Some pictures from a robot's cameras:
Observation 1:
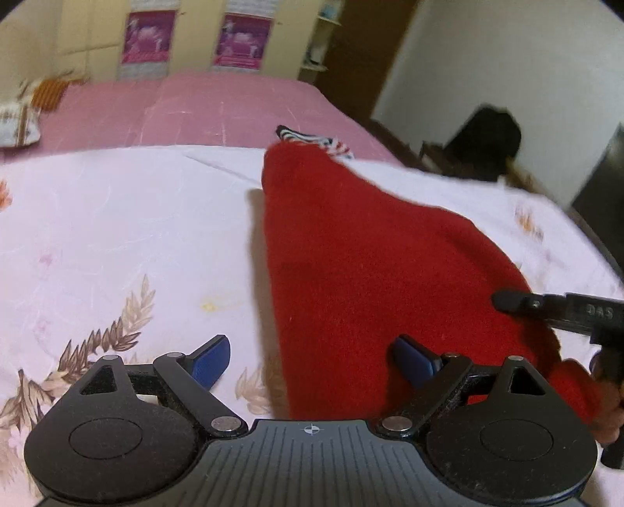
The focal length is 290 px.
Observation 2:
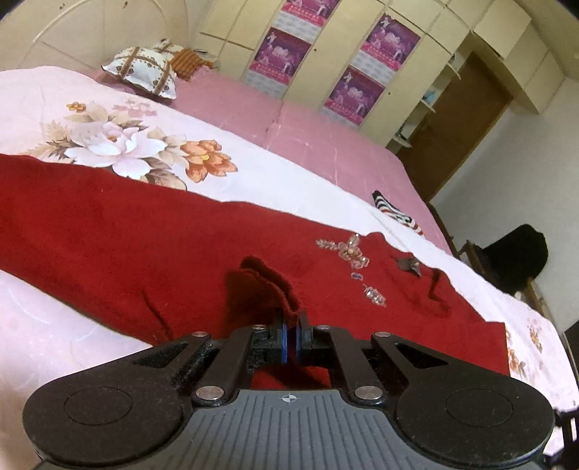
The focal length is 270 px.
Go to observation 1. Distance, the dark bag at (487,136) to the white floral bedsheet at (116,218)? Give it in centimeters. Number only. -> 234.7
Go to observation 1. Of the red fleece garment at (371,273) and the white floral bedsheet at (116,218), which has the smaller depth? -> red fleece garment
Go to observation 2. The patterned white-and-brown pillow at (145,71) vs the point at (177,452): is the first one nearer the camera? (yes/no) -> no
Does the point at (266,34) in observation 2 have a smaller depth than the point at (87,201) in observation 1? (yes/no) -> no
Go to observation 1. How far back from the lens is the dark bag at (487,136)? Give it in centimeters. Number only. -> 174.3
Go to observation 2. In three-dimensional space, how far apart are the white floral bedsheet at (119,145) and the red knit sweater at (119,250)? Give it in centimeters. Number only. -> 13.9
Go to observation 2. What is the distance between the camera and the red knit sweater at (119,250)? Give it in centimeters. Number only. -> 15.3
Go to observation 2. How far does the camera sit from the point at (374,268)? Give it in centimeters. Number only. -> 28.3
